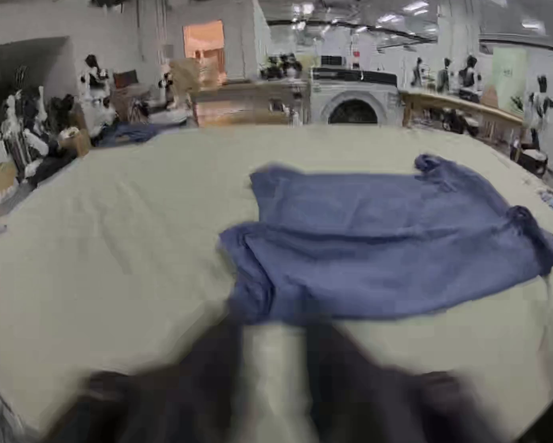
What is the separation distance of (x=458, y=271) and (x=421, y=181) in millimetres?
269

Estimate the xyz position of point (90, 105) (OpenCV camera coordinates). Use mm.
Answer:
(-2884, -1722, 2396)

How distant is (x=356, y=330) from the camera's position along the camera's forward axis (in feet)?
0.711

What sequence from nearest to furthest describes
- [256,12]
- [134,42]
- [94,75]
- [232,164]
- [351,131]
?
1. [232,164]
2. [351,131]
3. [94,75]
4. [134,42]
5. [256,12]

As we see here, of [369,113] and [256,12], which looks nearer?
[369,113]

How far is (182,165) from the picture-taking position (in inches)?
22.38

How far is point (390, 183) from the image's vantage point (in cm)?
45.3

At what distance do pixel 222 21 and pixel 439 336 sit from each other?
6713mm

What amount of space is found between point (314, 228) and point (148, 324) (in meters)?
0.256

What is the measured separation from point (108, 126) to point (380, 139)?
143.24 inches

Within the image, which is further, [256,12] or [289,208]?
[256,12]

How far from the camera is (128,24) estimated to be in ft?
10.728

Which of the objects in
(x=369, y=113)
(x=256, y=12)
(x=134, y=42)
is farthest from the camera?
(x=256, y=12)

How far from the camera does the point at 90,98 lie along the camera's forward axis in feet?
7.441

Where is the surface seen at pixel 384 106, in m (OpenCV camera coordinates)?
(0.722, -0.732, 1.252)

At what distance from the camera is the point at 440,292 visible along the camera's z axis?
240 mm

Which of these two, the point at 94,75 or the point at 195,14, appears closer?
the point at 94,75

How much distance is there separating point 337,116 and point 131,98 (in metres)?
4.037

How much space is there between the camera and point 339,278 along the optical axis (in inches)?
10.62

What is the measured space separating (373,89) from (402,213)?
1.208 m

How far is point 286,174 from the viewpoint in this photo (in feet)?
1.516

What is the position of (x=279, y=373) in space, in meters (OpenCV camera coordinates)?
(0.004, 0.142, 0.183)

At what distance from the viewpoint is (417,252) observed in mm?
299
